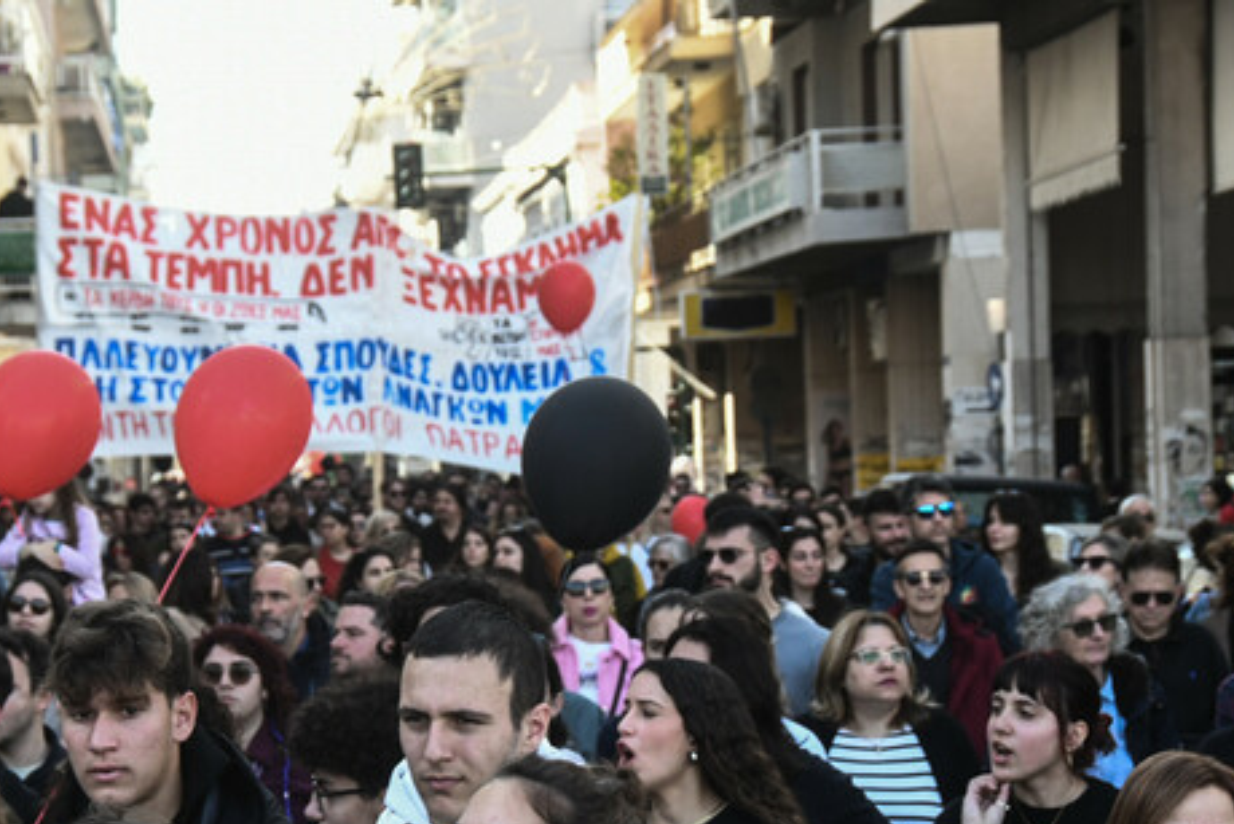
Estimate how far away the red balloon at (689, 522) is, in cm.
1578.9
